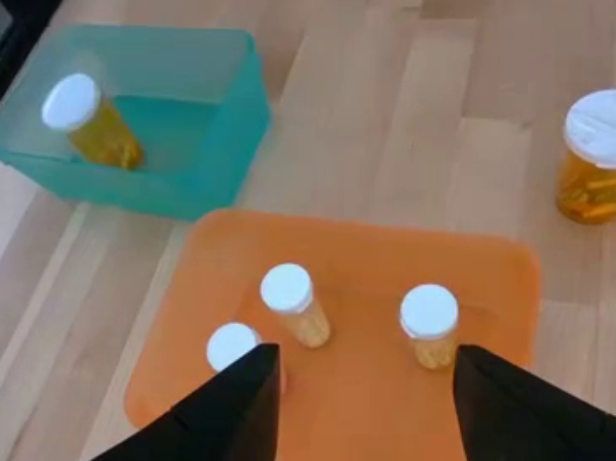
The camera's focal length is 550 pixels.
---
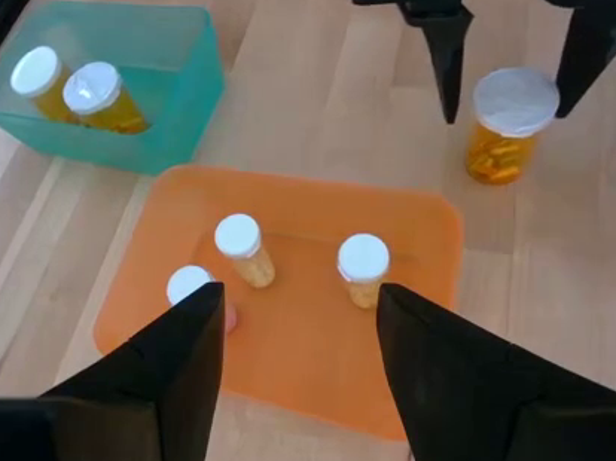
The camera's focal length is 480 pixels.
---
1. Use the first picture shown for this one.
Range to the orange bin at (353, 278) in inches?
13.2
